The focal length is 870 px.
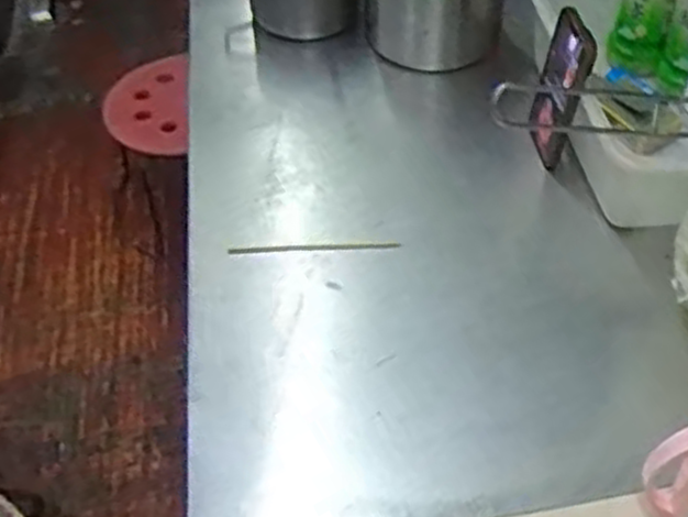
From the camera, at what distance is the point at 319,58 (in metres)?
0.928

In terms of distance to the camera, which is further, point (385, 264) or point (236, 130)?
point (236, 130)

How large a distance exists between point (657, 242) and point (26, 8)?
5.056 feet

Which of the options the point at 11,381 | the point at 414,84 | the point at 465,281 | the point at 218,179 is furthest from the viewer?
the point at 11,381

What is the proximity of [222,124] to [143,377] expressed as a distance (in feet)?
2.514

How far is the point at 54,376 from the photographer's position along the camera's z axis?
1550 mm

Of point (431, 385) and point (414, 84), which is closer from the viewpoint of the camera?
point (431, 385)

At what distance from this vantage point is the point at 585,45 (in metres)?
0.728

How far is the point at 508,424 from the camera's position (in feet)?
2.133

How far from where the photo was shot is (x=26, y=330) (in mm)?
1626

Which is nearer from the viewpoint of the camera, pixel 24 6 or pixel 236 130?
pixel 236 130

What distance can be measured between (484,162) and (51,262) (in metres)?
1.116

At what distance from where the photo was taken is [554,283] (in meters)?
0.782

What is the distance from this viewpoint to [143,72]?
5.191 feet

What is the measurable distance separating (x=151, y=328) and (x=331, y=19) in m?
0.855

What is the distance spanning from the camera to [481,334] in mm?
694

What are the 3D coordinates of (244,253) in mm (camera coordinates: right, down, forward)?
(-85, -5, 770)

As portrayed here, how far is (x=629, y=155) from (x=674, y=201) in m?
0.054

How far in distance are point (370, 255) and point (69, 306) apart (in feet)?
3.403

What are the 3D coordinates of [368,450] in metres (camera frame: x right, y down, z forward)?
(0.019, 0.140, 0.657)

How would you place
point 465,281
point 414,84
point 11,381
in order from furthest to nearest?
point 11,381 → point 414,84 → point 465,281

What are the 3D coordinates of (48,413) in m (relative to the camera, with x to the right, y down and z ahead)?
(-0.475, 0.248, 1.510)

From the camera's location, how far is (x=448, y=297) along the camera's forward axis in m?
0.727
